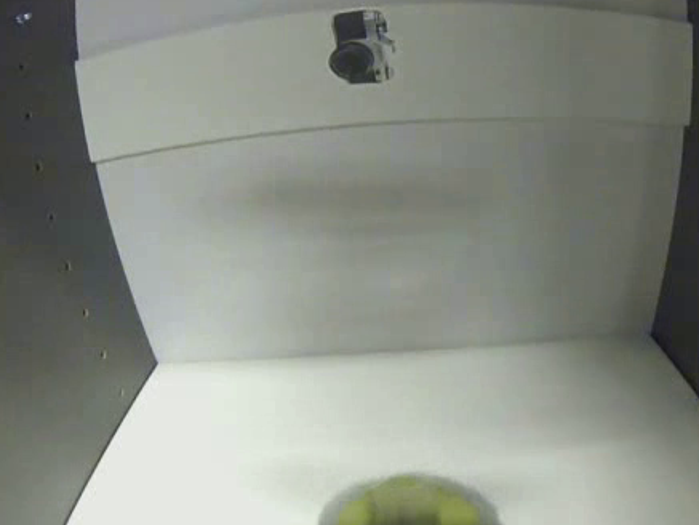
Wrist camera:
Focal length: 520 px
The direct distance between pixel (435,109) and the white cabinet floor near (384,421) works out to 187 mm.
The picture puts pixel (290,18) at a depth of 242 mm.
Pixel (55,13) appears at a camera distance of 221 mm.
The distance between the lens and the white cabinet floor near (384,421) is 262 mm.
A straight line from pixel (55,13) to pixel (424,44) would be 202 mm long.
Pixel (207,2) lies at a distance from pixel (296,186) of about 129 mm.
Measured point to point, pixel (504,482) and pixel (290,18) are 278 mm apart.
